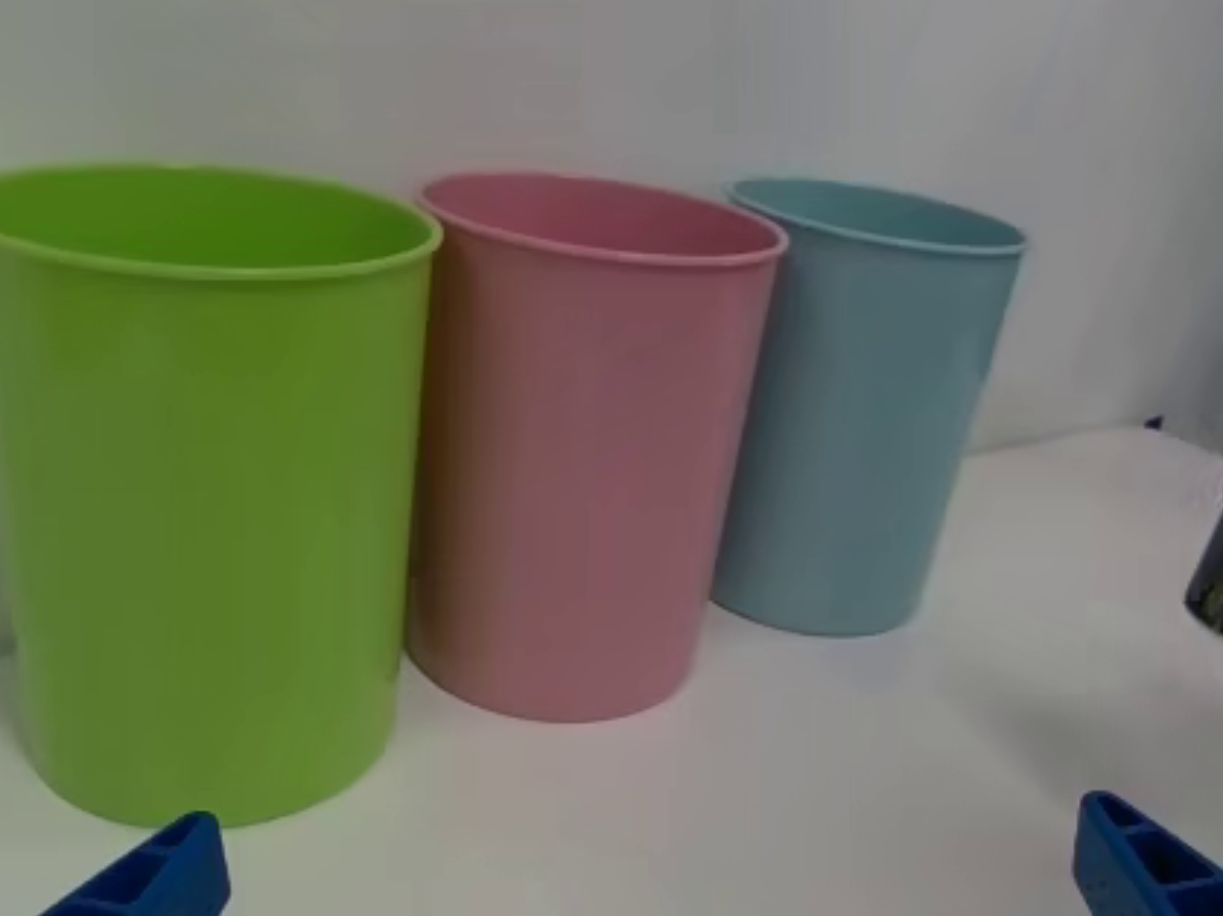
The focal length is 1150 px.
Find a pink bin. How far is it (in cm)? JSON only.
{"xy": [585, 395], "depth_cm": 46.7}
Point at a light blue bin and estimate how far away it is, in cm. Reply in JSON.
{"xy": [877, 348], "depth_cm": 57.1}
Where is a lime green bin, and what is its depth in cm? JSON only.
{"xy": [199, 453], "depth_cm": 37.9}
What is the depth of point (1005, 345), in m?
0.901
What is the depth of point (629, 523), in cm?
50.0
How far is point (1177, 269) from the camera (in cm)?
101.3
